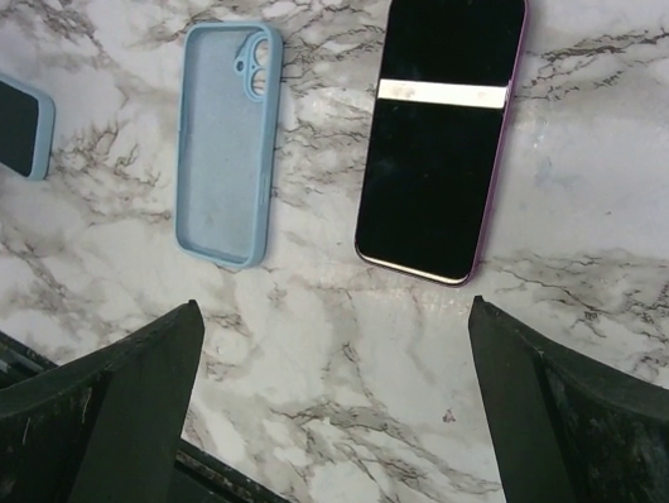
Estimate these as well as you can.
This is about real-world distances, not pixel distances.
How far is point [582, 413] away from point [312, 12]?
27.1 cm
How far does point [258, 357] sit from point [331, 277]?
8.4 cm
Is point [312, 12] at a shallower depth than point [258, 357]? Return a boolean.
true
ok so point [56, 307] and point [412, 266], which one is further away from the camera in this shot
point [56, 307]
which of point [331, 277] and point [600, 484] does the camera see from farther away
point [331, 277]
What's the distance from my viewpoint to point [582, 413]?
7.5 cm
